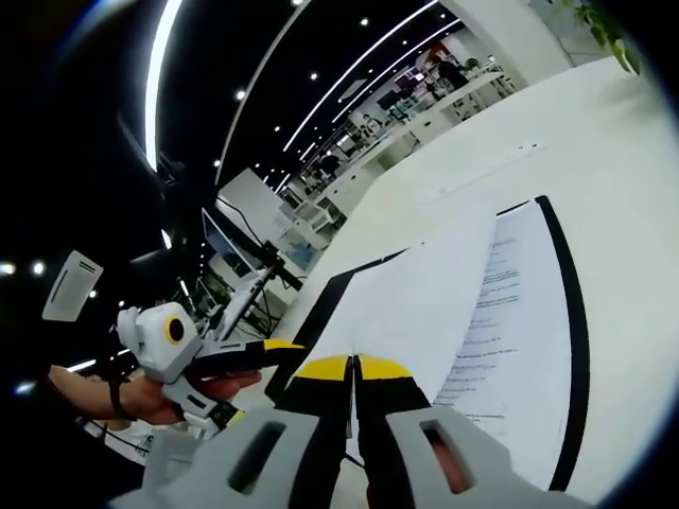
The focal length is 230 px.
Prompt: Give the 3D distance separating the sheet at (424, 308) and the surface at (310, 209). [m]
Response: approx. 3.286 metres

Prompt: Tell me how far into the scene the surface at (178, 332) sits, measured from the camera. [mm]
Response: approx. 168 millimetres

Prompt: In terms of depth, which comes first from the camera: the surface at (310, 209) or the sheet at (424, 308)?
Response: the sheet at (424, 308)

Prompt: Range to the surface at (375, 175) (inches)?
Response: approx. 102.9 inches

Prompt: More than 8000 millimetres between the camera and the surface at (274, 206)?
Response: no

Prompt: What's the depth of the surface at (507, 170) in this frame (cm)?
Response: approx. 29.4 centimetres

